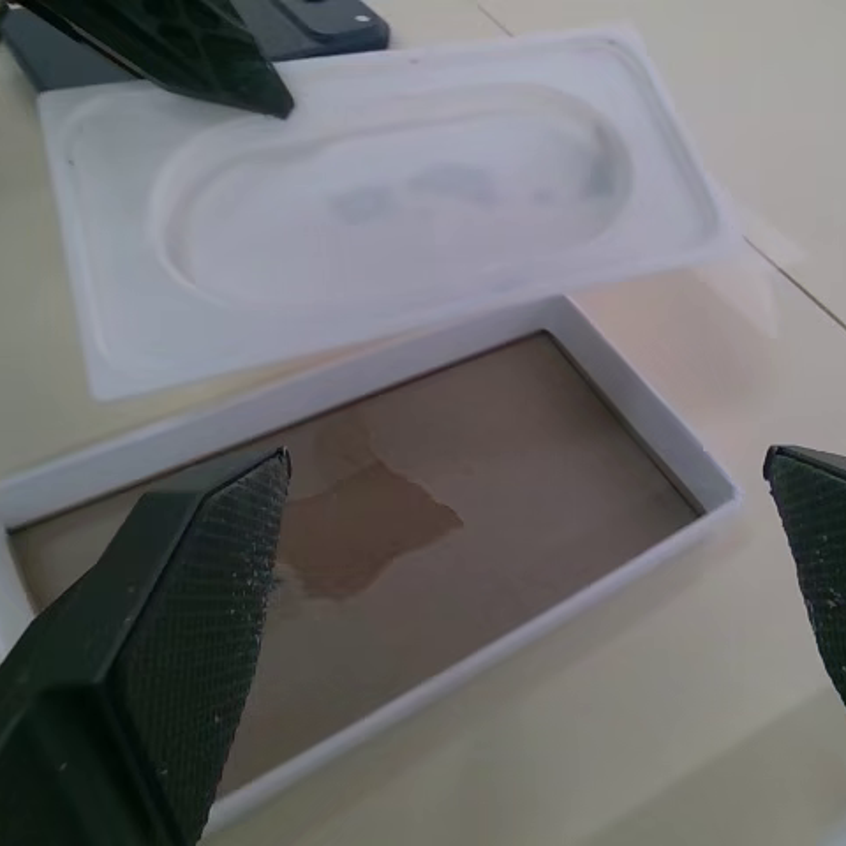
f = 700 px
The distance separating the white box near x=182, y=439 and the lid near x=439, y=184 is roughly 0.10 metres.
At full length, the lid near x=439, y=184 measures close to 0.17 metres.
Along the camera's viewing axis, the lid near x=439, y=184 is 0.20 metres out.
